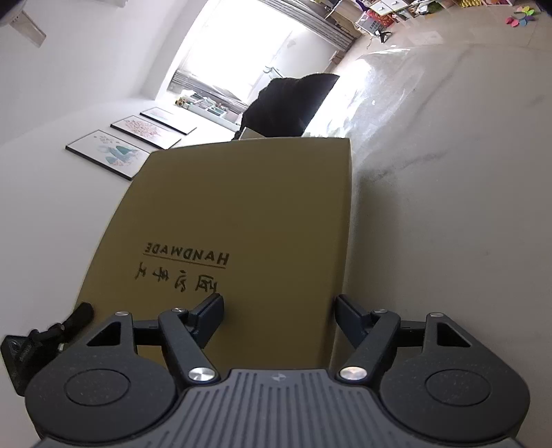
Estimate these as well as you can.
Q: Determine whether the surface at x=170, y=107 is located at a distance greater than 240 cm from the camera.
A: Yes.
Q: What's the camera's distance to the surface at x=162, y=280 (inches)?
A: Depth: 6.4 in.
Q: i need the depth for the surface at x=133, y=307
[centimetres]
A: Roughly 15.7 cm from the viewpoint.
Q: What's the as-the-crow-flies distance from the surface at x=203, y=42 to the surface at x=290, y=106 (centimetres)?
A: Approximately 433.4 cm.
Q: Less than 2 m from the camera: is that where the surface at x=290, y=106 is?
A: Yes.
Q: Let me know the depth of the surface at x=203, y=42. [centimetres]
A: Its depth is about 359.8 cm.
